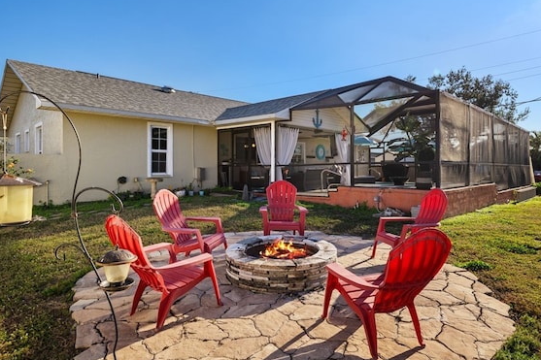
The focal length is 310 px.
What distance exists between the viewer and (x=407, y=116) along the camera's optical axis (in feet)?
28.9

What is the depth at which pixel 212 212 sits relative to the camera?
7.85 meters

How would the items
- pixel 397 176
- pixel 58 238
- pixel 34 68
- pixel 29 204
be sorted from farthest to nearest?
pixel 34 68 → pixel 397 176 → pixel 58 238 → pixel 29 204

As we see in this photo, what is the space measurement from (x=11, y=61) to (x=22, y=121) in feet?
12.1

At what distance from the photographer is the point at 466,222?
6479mm

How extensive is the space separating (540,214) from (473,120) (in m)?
2.92

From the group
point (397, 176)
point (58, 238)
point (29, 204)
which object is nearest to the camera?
point (29, 204)

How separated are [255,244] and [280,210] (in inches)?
65.7

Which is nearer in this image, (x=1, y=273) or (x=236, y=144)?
(x=1, y=273)

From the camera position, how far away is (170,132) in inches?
440

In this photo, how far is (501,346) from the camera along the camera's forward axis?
217 centimetres

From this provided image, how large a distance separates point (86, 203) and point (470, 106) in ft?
37.5

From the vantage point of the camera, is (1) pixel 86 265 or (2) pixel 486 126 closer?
(1) pixel 86 265

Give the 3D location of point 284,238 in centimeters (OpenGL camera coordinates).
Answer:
(17, -72, -389)

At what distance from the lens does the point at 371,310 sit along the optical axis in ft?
6.90

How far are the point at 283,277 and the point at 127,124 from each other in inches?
358

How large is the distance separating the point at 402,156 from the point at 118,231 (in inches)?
313

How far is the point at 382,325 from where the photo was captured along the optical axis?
2508 millimetres

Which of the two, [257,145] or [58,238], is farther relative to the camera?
[257,145]

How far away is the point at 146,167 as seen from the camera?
1065cm

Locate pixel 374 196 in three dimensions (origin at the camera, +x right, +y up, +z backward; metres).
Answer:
(2.65, -0.42, -7.86)

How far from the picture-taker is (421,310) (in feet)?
9.01

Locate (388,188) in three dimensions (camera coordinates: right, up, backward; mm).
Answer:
(2947, -213, -7660)
